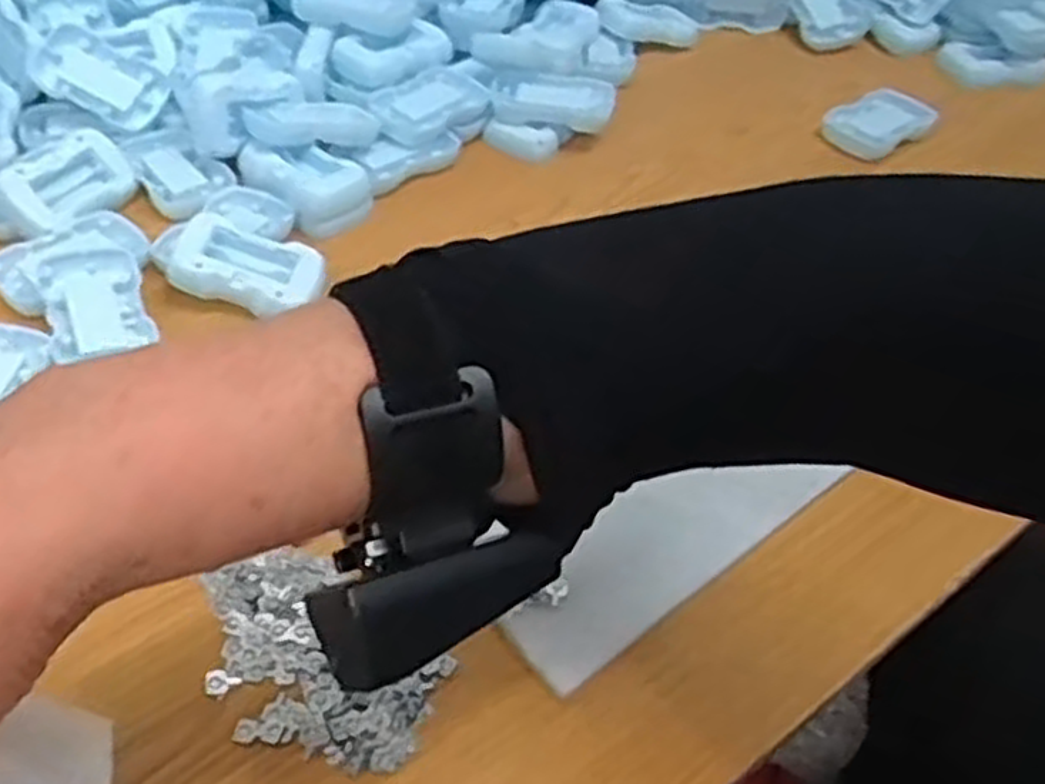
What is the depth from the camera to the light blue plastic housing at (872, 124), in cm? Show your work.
Opposite edges: (832, 146), (930, 105)
Real span parallel to the image plane ≈ 8.0 cm
Span in the image = √((930 − 832)² + (146 − 105)²) = 106 px
Focal length ≈ 1010 px
Depth = focal length × real span ÷ span in the image = 1010 × 8.0 ÷ 106 = 76.2 cm
